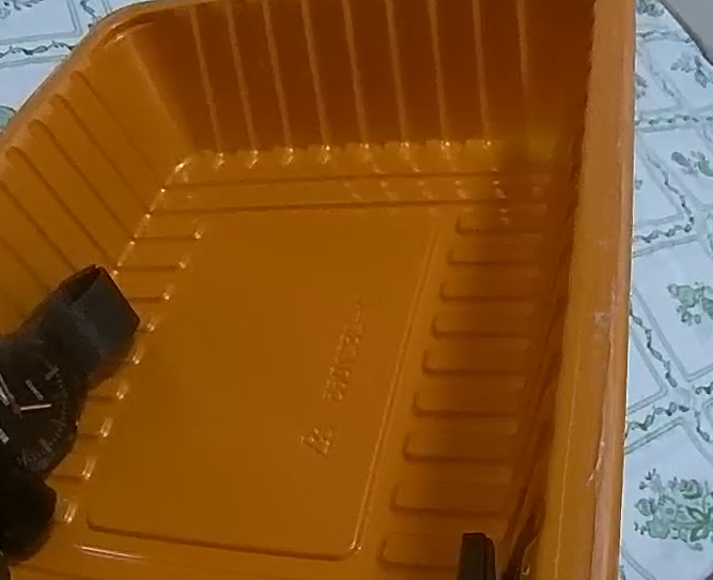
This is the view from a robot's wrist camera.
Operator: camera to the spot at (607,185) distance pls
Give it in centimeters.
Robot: Around 14.9 centimeters.
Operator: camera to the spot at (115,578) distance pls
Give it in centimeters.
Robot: Around 18.2 centimeters.
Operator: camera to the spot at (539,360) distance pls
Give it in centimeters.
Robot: Around 19.2 centimeters.
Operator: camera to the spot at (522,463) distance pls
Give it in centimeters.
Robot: Around 17.2 centimeters.
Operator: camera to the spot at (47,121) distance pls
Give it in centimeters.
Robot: Around 24.0 centimeters.
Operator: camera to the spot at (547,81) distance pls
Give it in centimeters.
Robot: Around 24.5 centimeters.
